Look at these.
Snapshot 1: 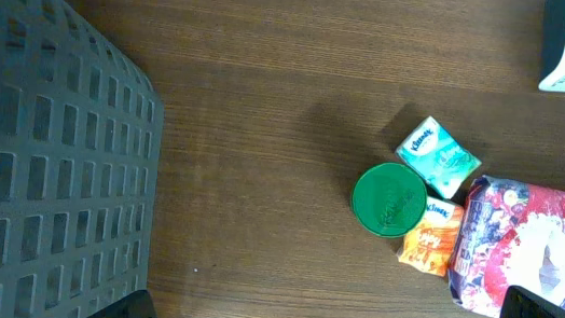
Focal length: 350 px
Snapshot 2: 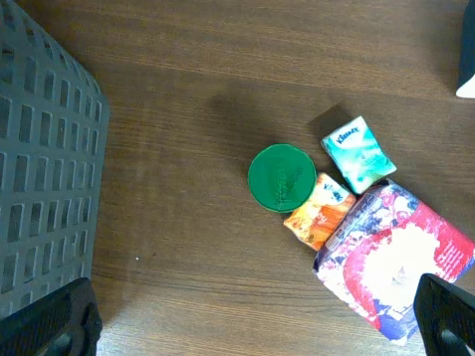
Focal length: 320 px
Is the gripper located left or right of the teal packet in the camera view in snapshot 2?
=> Left
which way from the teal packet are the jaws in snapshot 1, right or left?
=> Left
